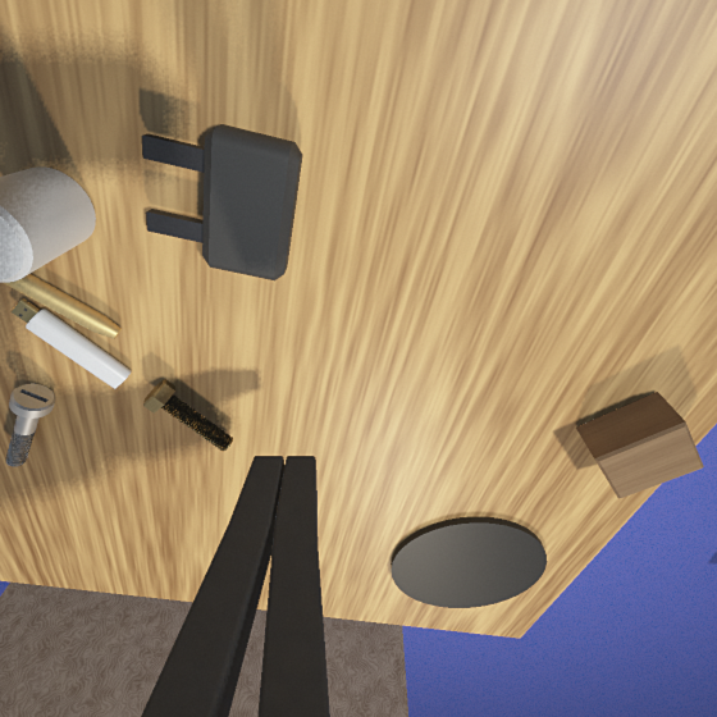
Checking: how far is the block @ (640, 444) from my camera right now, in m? 0.171m
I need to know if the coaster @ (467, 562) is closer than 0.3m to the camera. Yes
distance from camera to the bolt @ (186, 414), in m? 0.181m
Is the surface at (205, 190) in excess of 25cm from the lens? No
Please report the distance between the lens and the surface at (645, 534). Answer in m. 1.349m
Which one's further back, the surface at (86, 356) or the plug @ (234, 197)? The surface at (86, 356)
